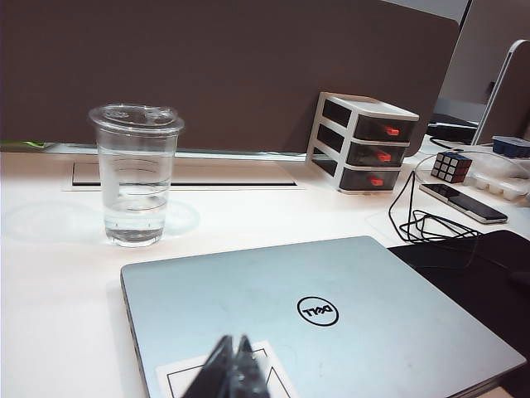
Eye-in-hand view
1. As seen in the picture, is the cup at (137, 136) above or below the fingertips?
Above.
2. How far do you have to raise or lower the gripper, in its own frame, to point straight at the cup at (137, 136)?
0.046m down.
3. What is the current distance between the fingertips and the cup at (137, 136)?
0.319m.
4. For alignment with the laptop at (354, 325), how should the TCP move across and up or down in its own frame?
0.083m to the right, then 0.190m down.
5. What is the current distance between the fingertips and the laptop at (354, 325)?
0.277m.
